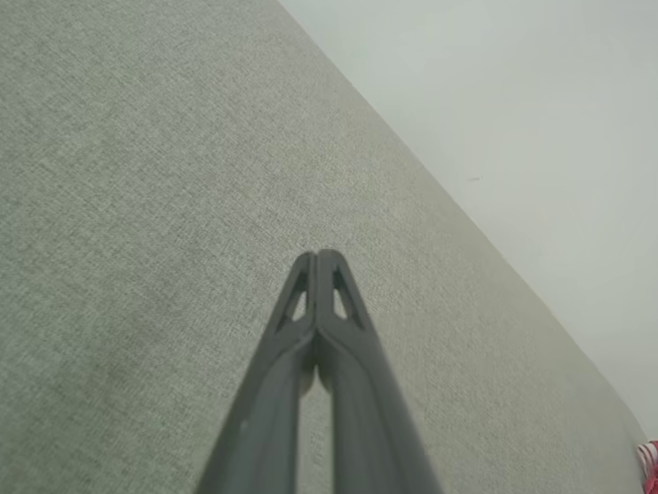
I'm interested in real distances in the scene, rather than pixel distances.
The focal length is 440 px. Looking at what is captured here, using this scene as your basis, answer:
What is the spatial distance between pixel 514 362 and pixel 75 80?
1.140ft

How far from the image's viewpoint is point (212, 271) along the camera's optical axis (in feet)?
0.586

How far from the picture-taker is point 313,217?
24.1 cm

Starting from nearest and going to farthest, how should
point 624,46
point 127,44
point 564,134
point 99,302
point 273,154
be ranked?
point 99,302, point 127,44, point 273,154, point 624,46, point 564,134

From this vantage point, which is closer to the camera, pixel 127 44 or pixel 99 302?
pixel 99 302

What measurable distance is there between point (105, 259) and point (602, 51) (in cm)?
63.5

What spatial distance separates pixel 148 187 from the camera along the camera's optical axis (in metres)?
0.175

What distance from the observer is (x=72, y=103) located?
16.8cm

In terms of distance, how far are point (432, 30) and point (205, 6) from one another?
37.6 centimetres

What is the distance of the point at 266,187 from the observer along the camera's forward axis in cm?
22.6

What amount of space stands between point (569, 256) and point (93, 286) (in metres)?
0.751

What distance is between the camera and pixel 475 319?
1.081 feet

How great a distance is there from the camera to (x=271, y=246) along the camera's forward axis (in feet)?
0.683

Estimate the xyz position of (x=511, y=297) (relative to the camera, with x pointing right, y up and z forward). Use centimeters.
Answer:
(18.1, -4.9, 42.9)

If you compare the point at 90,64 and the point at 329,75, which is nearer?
the point at 90,64

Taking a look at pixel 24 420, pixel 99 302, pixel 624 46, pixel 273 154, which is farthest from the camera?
pixel 624 46

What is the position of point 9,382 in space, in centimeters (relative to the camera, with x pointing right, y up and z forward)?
(-9.2, -3.9, 11.8)

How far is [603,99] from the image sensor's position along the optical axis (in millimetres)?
579

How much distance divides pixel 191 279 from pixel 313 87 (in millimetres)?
222

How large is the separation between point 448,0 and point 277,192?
454 millimetres

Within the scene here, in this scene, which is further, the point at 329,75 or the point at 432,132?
the point at 432,132

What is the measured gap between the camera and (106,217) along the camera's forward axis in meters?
0.157

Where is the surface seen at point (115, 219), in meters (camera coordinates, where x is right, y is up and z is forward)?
(-0.080, 0.010, 0.159)
